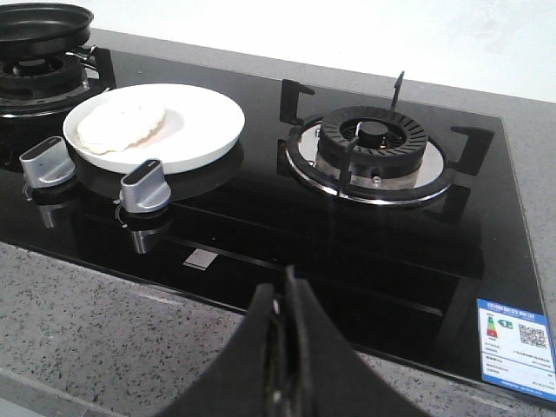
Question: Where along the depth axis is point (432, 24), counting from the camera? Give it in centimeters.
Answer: 62.5 cm from the camera.

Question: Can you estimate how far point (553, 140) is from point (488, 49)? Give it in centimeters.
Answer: It's about 17.0 cm.

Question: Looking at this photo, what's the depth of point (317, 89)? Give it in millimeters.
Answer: I'd say 618 mm.

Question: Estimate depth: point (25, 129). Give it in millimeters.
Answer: I'd say 469 mm.

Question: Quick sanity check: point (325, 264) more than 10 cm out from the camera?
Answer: Yep

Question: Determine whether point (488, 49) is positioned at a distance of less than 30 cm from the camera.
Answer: Nope

